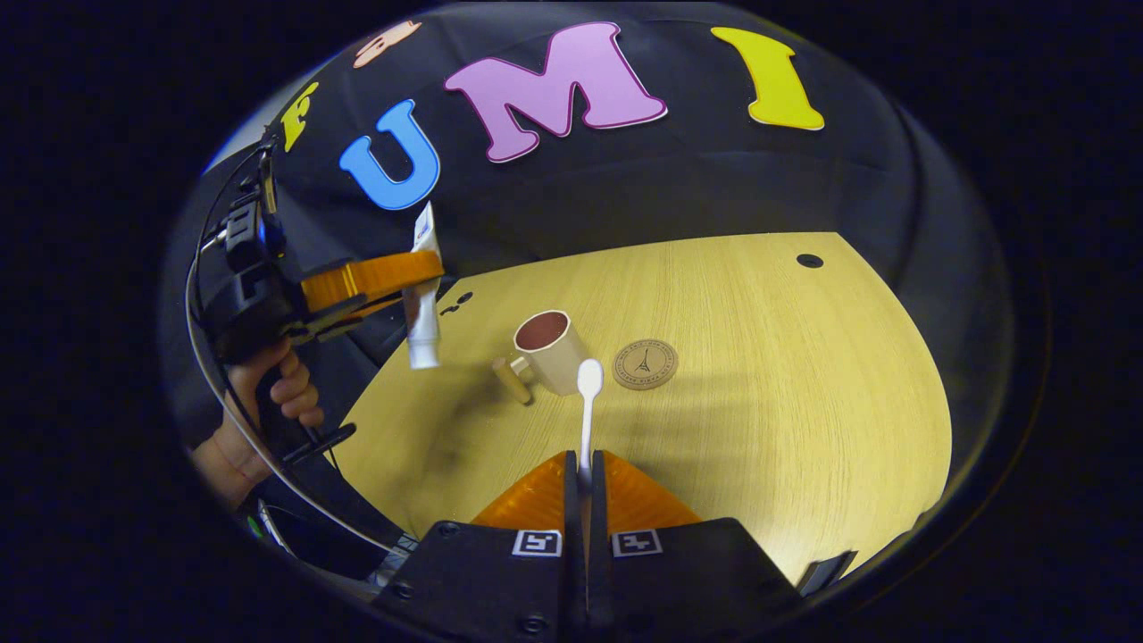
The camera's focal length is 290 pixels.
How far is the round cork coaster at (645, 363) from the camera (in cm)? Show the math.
Physical size ≈ 8.6 cm
Edges: (613, 365), (677, 365)
Size in the image = 677 - 613 = 64 px
Depth = focal length * physical size / size in the image = 290 * 8.6 / 64 = 39.0 cm
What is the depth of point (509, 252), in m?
0.723
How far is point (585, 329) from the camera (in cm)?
48.3
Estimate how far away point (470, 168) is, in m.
0.495
